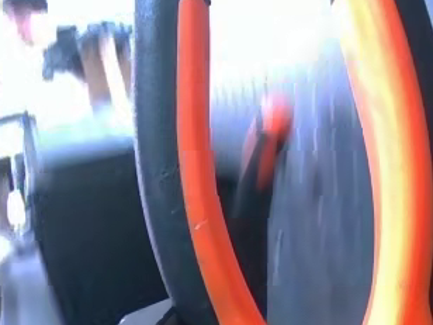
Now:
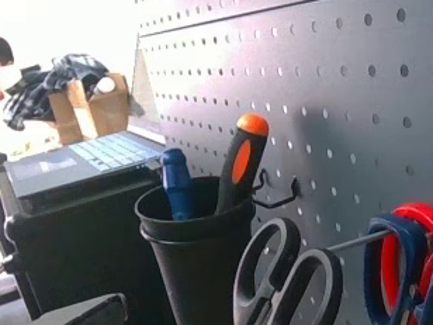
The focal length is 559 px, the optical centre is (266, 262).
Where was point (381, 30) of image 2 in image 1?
hidden
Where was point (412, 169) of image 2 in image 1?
hidden
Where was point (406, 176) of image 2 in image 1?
hidden
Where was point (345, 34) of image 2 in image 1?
hidden
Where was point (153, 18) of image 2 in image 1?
out of view
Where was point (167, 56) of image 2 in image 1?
hidden
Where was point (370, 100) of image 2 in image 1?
hidden
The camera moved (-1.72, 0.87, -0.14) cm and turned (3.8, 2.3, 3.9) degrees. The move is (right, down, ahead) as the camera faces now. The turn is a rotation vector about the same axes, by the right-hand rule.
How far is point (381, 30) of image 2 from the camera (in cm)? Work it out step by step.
Same point in image 1: hidden, so can't triangulate
Depth ≈ 26.9 cm
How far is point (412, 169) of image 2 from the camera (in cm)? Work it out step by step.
Same point in image 1: hidden, so can't triangulate
Depth ≈ 28.1 cm
